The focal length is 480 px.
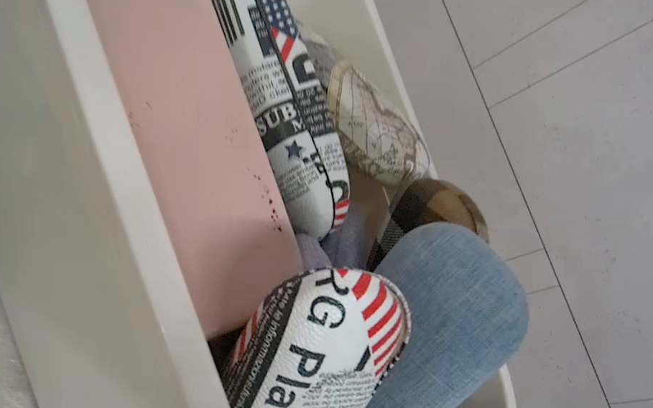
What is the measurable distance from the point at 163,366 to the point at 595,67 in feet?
1.438

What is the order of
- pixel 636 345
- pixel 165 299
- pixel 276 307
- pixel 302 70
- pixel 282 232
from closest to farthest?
pixel 165 299, pixel 276 307, pixel 282 232, pixel 302 70, pixel 636 345

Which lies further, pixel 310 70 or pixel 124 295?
pixel 310 70

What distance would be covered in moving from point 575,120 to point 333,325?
1.239 feet

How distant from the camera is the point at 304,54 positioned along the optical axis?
241 mm

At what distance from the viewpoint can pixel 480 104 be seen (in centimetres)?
50.2

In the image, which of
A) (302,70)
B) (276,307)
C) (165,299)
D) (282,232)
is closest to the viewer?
(165,299)

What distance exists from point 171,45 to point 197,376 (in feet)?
0.393

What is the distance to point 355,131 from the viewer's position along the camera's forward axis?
0.925ft

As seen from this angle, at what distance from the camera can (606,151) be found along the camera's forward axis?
0.463m

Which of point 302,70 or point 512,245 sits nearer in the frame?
point 302,70

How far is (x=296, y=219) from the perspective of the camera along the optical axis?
0.224 m

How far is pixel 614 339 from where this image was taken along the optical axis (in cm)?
48.4

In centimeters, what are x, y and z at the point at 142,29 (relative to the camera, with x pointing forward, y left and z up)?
(18.0, 7.0, 6.0)

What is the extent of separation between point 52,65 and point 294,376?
12.3cm

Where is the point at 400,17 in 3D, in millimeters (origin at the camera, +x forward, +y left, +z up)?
(515, -65, 165)

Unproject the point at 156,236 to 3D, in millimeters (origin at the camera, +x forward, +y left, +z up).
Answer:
(137, 51, -9)

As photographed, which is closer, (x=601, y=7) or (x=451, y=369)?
(x=451, y=369)

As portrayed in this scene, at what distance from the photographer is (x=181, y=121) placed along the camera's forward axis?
180 millimetres

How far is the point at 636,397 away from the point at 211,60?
1.620 ft

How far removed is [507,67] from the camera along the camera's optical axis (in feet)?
1.589

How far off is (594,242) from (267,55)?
379 millimetres

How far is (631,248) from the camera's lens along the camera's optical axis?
0.468 meters
